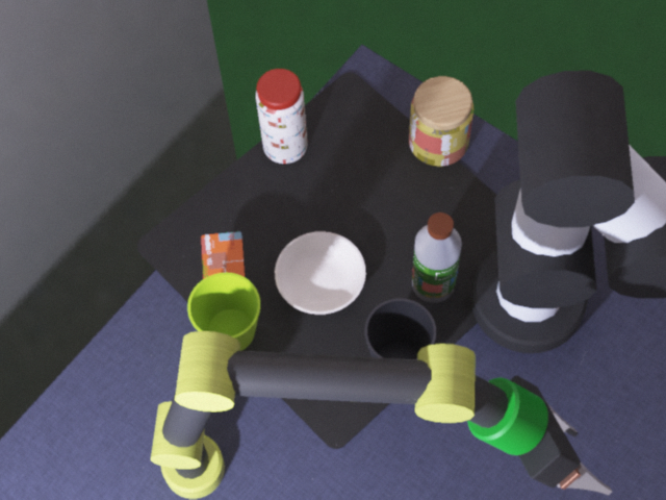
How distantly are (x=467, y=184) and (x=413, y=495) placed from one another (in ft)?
1.413

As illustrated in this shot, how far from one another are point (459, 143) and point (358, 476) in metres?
0.457

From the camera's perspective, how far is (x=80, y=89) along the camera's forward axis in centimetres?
183.7

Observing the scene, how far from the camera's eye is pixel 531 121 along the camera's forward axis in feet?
3.951

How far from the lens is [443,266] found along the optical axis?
4.823 ft

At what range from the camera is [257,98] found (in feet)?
5.108

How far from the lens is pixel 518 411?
1200 millimetres

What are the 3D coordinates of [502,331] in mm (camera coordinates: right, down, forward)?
(210, 101, 1511)

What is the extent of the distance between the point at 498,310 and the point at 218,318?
35.8 cm

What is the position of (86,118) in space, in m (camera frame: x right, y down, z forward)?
(-0.386, -0.207, 1.899)

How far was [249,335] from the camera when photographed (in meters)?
1.504

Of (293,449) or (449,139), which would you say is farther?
(449,139)

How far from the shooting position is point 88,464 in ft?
4.885

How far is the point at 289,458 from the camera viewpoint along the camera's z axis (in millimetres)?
1486

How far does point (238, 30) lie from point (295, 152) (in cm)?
115.7

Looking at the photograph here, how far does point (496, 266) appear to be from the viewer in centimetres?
155.0

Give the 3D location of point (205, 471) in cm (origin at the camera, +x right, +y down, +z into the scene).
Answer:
(-15.2, 26.4, 144.6)

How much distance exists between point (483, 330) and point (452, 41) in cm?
128.7

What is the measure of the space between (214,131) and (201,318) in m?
0.842

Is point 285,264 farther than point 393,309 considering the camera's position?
Yes
